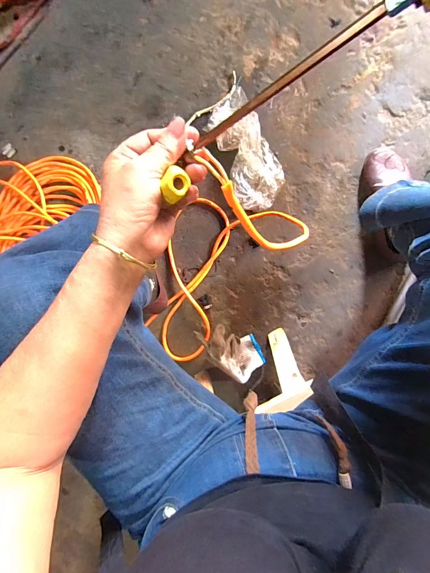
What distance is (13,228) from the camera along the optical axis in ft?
2.324

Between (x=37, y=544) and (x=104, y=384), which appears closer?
(x=37, y=544)

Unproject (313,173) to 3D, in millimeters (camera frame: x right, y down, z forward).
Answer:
(218, -251, 643)

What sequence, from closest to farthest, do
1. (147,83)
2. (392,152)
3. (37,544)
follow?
1. (37,544)
2. (392,152)
3. (147,83)

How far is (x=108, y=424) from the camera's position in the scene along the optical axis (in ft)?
0.962

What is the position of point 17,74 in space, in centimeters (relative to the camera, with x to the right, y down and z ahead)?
(-46.8, -50.3, 68.7)

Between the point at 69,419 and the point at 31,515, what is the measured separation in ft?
0.209

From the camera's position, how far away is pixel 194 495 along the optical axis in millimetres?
293

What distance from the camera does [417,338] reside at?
0.297 metres

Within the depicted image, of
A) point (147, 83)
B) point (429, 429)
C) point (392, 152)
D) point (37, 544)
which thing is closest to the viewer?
point (37, 544)

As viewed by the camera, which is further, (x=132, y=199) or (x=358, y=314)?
(x=358, y=314)

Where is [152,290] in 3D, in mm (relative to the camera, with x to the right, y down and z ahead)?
(-133, 9, 621)

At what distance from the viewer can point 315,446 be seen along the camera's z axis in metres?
0.304

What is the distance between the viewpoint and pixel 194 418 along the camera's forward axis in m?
0.368

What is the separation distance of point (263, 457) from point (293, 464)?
1.20 inches

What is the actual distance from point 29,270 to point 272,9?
28.54 inches

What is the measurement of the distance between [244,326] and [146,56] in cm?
65.1

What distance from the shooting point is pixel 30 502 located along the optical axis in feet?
0.691

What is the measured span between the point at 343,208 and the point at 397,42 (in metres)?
0.330

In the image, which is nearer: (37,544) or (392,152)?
(37,544)

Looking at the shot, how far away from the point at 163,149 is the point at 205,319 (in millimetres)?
508

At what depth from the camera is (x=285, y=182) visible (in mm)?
640

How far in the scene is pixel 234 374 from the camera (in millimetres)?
641
